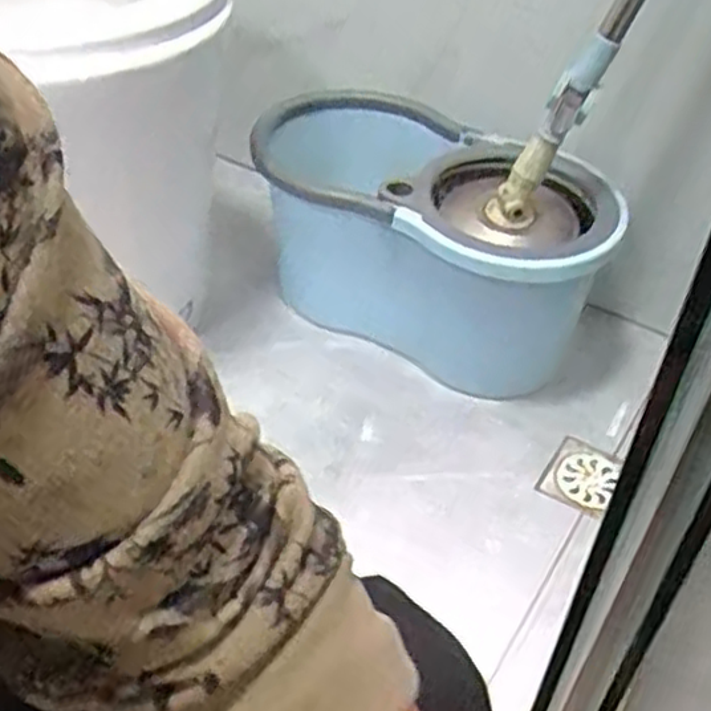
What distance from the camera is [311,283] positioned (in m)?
1.093

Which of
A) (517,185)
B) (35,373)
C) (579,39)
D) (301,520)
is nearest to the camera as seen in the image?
(35,373)

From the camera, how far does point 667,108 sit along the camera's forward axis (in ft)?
3.243

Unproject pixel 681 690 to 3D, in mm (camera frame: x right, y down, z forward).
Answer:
(289, 297, 759)

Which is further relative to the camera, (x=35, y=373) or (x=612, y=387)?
(x=612, y=387)

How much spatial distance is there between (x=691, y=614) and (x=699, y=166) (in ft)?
1.703

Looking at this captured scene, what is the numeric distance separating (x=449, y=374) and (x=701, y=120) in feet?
1.306

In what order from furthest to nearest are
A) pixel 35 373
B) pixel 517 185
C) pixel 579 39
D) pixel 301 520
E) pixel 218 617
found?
pixel 517 185, pixel 579 39, pixel 301 520, pixel 218 617, pixel 35 373

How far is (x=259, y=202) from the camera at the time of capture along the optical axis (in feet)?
3.966

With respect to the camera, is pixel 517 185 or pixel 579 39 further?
pixel 517 185

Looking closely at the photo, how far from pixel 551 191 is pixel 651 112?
16.1 centimetres

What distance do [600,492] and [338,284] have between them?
39.0 centimetres

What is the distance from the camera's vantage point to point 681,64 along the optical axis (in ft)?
2.859

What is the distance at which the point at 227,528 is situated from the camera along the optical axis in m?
0.241

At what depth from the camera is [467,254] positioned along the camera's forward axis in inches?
34.07

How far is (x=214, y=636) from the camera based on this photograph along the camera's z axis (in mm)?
236

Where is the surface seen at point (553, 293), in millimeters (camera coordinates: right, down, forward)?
(198, -62, 855)

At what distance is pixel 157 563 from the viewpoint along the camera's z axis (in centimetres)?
22.1

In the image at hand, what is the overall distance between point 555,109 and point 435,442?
418 millimetres

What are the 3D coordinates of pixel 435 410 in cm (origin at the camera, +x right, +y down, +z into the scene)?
(9.8, 6.7, 105.4)

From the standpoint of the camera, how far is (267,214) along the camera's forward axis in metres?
1.196
